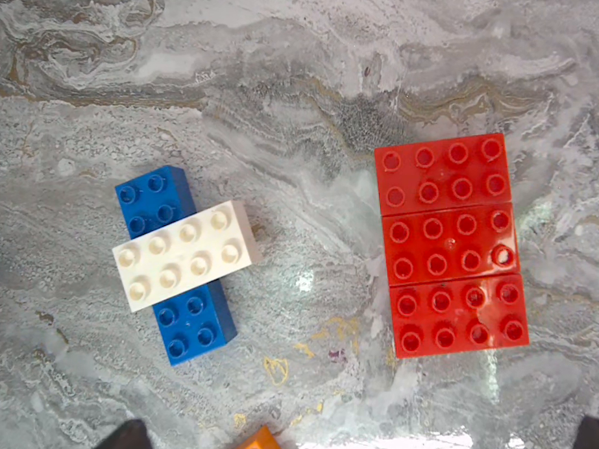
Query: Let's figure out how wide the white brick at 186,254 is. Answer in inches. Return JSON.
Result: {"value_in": 1.2}
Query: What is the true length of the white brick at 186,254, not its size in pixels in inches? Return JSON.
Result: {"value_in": 2.6}
